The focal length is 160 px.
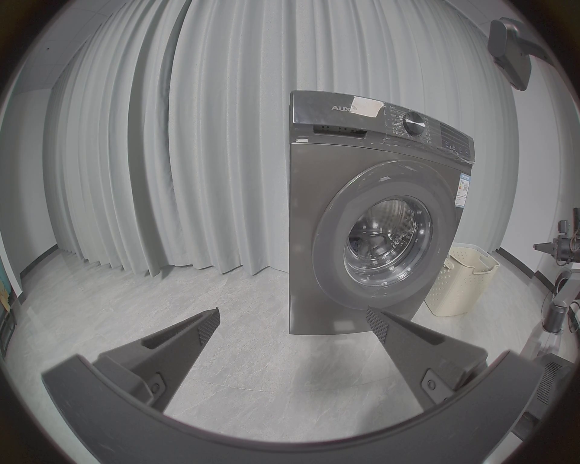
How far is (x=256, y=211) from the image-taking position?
880 mm

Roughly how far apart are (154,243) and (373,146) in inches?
48.34

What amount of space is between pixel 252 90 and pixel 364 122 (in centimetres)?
69.3

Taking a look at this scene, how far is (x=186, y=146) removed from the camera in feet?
2.37

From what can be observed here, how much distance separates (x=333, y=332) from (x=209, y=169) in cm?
100.1

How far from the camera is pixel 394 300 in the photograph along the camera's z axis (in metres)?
0.51

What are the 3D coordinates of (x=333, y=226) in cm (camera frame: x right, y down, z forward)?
(10.3, -1.1, 35.4)

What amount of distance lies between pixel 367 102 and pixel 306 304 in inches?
23.77

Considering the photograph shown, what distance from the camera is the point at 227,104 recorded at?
2.116ft

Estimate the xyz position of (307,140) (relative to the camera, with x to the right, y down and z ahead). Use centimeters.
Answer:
(3.9, -19.7, 30.9)

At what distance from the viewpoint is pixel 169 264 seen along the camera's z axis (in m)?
1.02

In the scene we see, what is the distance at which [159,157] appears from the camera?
67.5cm

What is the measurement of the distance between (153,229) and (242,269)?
0.66 metres

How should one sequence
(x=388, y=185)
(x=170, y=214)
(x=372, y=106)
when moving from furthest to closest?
(x=170, y=214), (x=388, y=185), (x=372, y=106)

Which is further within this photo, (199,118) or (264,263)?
(264,263)

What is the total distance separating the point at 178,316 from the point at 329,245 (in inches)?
32.96

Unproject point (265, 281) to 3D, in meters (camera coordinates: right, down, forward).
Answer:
(-0.143, 0.311, 0.946)

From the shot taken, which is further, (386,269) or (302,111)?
(386,269)

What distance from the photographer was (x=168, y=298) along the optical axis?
74.8 cm

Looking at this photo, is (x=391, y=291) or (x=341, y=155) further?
(x=391, y=291)

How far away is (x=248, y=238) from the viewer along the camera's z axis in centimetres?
89.9

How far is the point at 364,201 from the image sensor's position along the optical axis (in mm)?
350

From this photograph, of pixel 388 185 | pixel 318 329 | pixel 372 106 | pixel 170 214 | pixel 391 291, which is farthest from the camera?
pixel 170 214
